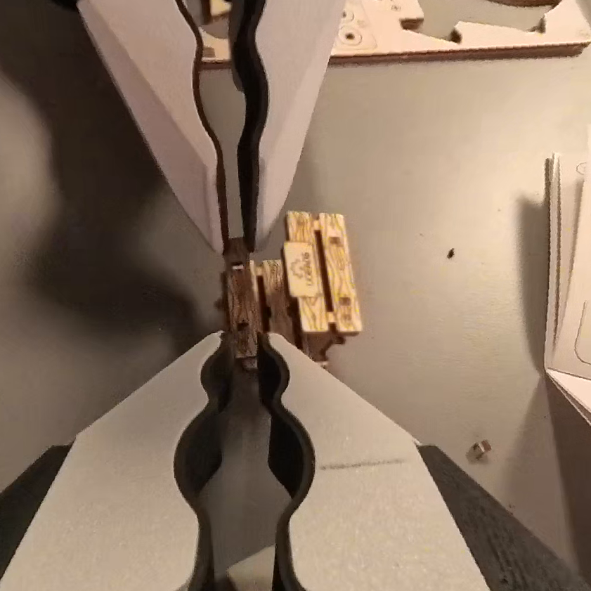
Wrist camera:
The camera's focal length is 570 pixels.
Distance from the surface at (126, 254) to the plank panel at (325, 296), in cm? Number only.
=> 6.3
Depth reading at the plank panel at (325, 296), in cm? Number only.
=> 15.1
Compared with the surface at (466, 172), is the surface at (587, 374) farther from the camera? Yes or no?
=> No
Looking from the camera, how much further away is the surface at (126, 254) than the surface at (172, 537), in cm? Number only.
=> 9.7
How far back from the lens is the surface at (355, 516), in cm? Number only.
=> 7.9
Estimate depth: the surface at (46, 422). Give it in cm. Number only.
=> 14.0
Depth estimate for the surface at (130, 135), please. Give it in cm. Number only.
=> 19.1
